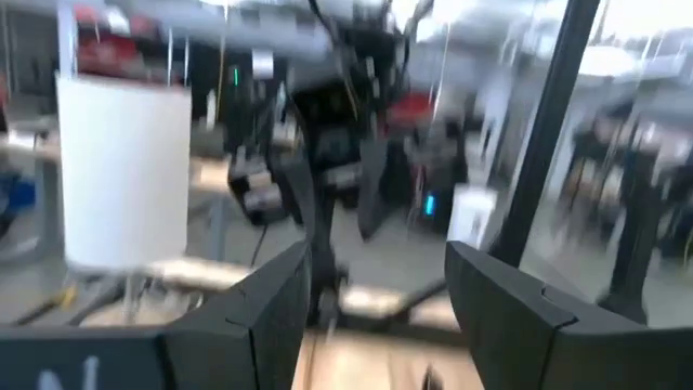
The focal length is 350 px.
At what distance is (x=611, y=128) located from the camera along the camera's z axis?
14.304 feet

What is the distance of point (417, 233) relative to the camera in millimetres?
4051

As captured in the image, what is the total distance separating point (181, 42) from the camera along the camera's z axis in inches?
167.59

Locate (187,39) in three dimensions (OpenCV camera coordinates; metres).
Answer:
(-1.968, -1.934, 4.240)

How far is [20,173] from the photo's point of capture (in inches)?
116.56

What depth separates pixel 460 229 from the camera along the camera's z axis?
380.7cm

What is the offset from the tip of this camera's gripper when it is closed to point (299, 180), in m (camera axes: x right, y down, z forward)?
(-0.049, -0.033, 0.162)

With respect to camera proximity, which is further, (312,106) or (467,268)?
(312,106)

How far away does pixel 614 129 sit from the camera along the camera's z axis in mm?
4352

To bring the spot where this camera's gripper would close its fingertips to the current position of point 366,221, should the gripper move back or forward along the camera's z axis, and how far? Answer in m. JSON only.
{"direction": "forward", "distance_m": 0.121}

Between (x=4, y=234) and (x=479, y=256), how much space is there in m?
3.38

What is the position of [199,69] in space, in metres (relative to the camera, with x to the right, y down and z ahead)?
(-1.756, -1.506, 4.091)

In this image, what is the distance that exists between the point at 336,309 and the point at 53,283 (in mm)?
2169

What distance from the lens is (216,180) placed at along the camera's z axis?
1871 millimetres

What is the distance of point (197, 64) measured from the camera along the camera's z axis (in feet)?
13.38

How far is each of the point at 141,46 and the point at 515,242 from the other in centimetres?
501.9

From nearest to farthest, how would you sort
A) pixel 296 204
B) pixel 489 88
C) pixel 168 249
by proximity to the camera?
pixel 296 204 < pixel 168 249 < pixel 489 88

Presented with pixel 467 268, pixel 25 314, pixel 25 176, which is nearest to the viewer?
pixel 467 268

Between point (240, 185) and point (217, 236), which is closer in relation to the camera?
point (240, 185)

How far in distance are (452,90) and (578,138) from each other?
5.683ft

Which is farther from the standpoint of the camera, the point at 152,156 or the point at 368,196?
the point at 152,156

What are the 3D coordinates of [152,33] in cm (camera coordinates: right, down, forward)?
(-240.0, -200.9, 422.5)

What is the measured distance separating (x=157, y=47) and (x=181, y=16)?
47.1cm

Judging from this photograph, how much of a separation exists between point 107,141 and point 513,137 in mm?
4865

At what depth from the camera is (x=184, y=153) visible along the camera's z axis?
1.685ft

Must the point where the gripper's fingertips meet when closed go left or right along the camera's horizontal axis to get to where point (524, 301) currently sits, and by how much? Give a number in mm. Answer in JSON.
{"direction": "right", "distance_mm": 24}

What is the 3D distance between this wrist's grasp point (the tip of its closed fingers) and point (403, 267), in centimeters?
306.6
